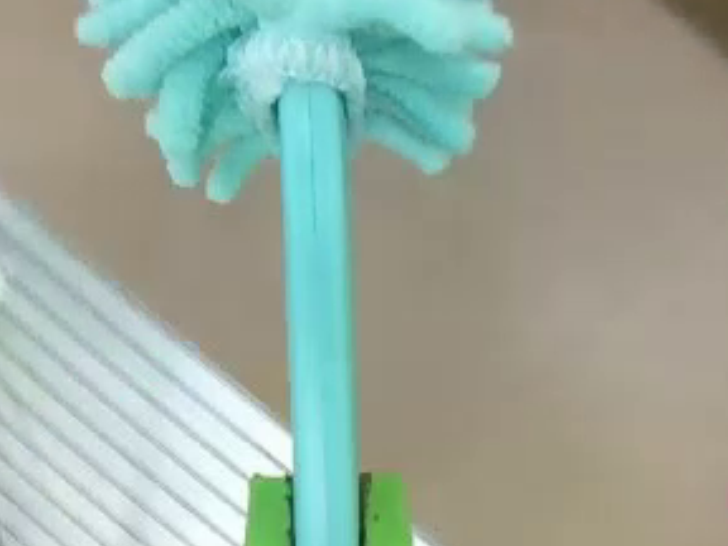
(1) Find the depth of the duster handle near (317, 291). Measure in m.
Solution: Its depth is about 0.122 metres.
(2) Which is nearest the camera out of the surface at (147, 8) and the surface at (655, 112)?
Solution: The surface at (147, 8), by the look of it.
(3) the camera and the surface at (524, 398) more than 0.5 metres apart? Yes or no?
Solution: Yes
(4) how far the duster handle near (317, 291) from the surface at (420, 314)
Measure in m.
Solution: It comes to 0.535 metres.
(5) Could you estimate how far the surface at (425, 350) is from the camera in m?
Solution: The surface at (425, 350) sits about 0.656 metres away.
